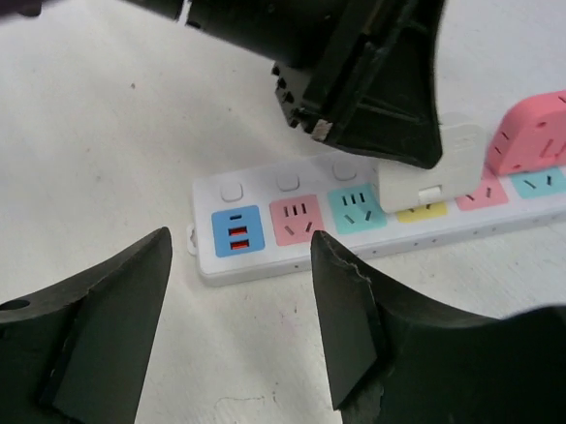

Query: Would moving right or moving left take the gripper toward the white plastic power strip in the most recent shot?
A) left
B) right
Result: B) right
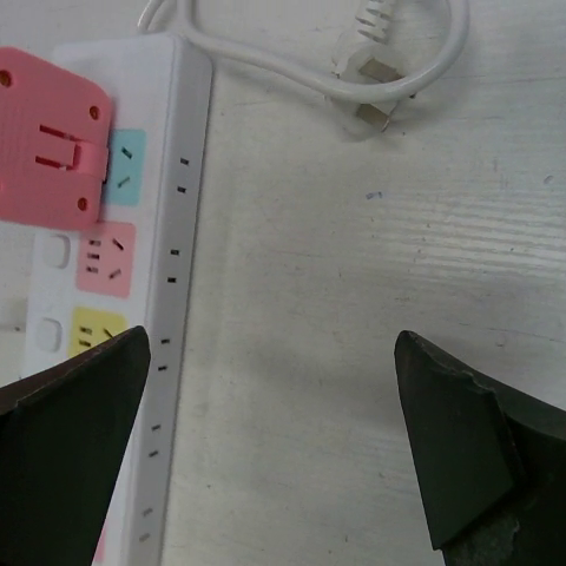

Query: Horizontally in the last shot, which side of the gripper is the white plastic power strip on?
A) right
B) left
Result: B) left
